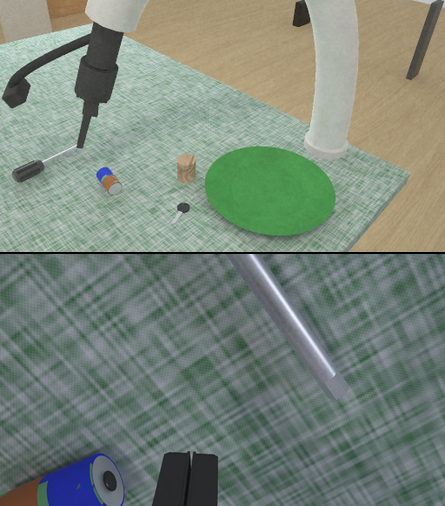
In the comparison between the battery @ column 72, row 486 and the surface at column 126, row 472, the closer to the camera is the battery @ column 72, row 486.
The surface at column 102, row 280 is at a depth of 14.8 cm.
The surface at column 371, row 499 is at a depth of 19.8 cm.
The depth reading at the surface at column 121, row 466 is 18.3 cm.
